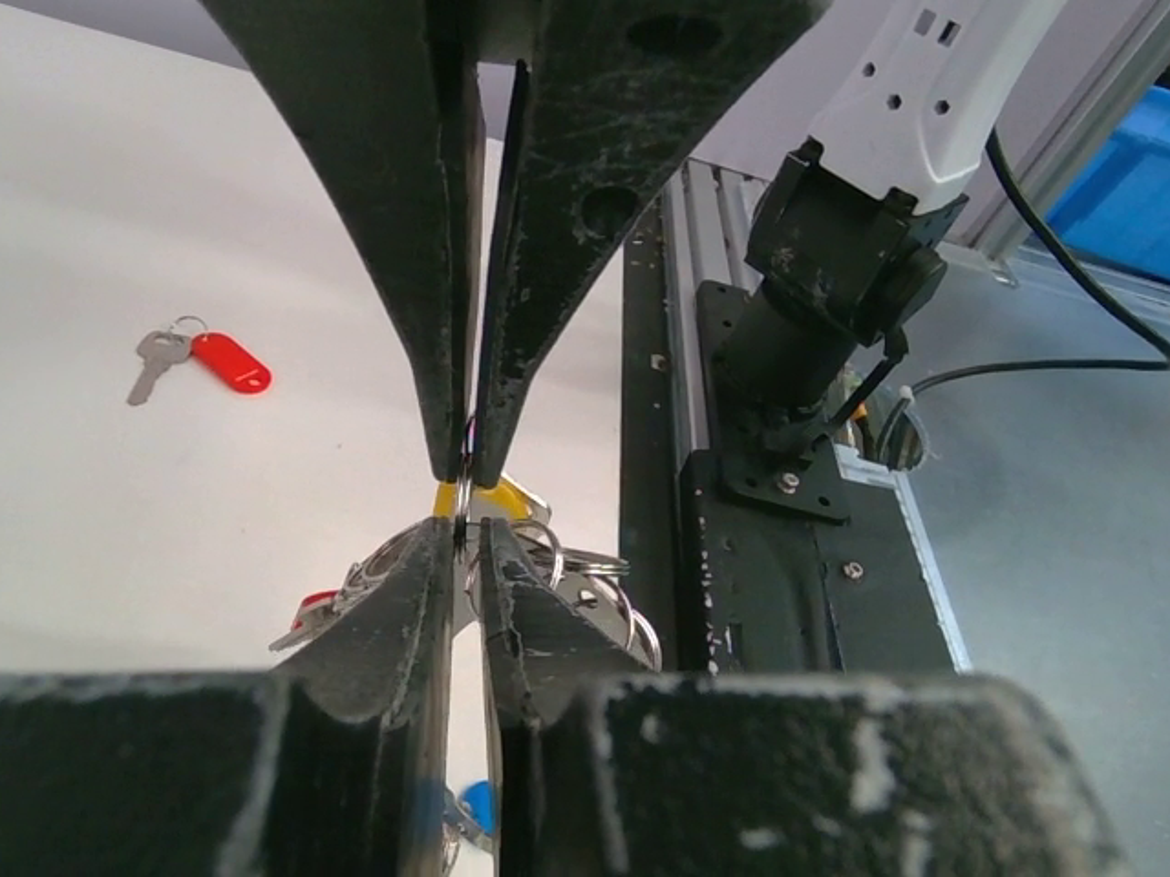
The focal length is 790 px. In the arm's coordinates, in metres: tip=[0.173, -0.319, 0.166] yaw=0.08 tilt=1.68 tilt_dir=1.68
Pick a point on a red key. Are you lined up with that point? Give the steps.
Red key: at (225, 357)
Spot straight below the gripper: (465, 536)
Error right in the image ≈ -0.096 m
Error up in the image ≈ 0.220 m
Image right, in the arm's axes = (cos(yaw), sin(yaw)) = (cos(0.08), sin(0.08)) = (0.997, 0.080)
Image up, in the arm's axes = (-sin(yaw), cos(yaw)) = (-0.080, 0.997)
Move = error right × image right + error up × image up = -0.096 × (0.997, 0.080) + 0.220 × (-0.080, 0.997) = (-0.113, 0.212) m
Goal = tip + move = (0.173, -0.319) + (-0.113, 0.212) = (0.060, -0.107) m
Distance to move = √((-0.113)² + 0.212²) = 0.240 m
Lined up (within 0.02 m)? 0.240 ≥ 0.02, so no
